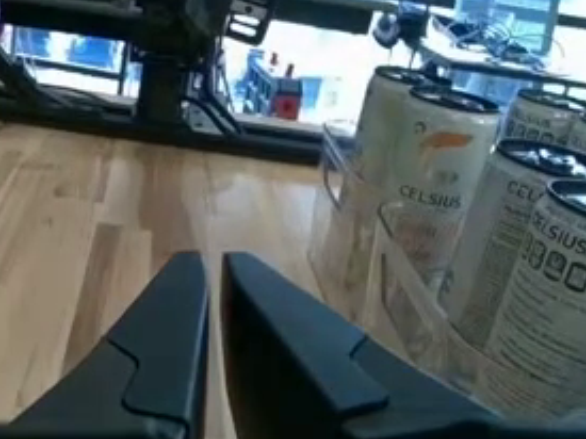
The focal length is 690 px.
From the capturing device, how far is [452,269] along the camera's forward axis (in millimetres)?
369

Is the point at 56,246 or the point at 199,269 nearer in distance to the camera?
the point at 199,269

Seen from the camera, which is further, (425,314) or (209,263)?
(209,263)

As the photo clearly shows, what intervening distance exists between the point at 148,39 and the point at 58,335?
398 millimetres

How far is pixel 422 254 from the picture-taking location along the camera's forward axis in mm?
450

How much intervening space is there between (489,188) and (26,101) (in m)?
0.543

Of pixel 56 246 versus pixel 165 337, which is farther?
pixel 56 246

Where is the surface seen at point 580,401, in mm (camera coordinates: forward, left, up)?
(295, -107, -69)

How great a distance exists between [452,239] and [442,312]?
0.109m

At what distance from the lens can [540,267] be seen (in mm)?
291

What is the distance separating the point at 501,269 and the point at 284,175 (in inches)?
16.59

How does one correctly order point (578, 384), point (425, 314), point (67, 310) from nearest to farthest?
point (578, 384) < point (425, 314) < point (67, 310)

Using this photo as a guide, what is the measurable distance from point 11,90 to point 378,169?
0.447 m

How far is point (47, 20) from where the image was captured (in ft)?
3.812

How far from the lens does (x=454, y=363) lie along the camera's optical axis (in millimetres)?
342

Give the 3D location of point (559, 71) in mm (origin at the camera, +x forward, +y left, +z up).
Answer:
(2752, -971, 559)

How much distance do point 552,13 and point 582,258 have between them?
3.371m

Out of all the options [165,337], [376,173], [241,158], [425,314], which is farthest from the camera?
[241,158]

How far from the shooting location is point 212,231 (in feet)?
1.880

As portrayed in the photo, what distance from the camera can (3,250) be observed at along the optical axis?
46.2 cm

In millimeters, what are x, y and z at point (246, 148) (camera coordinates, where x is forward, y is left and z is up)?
(772, 54, 80)

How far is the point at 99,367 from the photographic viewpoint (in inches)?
2.62

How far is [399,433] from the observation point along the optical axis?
59mm
